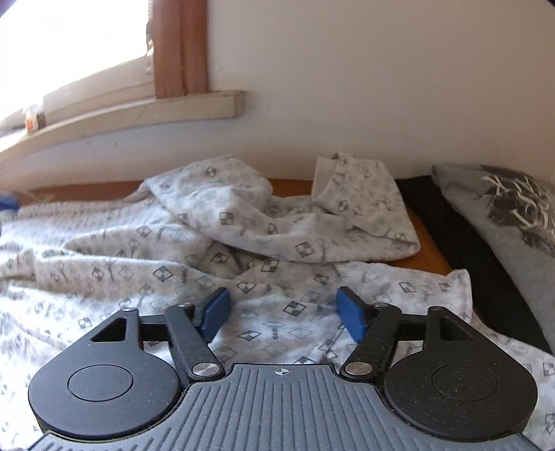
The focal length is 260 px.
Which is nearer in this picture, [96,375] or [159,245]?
[96,375]

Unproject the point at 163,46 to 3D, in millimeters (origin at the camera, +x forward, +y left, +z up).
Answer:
(218, 134, 211)

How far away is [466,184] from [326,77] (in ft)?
0.647

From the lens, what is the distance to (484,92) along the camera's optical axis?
235 millimetres

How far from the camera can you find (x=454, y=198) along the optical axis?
0.232 metres

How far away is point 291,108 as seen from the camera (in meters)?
0.260

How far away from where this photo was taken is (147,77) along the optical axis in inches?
11.84

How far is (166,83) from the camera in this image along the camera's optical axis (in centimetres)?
24.2

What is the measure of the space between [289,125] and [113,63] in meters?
0.323

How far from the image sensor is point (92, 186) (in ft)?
1.008

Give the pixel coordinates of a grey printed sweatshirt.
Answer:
[513,222]

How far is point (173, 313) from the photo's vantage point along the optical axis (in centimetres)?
8.4

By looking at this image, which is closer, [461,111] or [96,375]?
[96,375]

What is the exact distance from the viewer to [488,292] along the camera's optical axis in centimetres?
14.5

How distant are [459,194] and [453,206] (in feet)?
0.068

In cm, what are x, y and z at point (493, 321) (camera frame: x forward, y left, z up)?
(12.9, -14.8, -6.2)

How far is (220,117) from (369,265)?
0.200 m

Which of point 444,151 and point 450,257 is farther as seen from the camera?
point 444,151
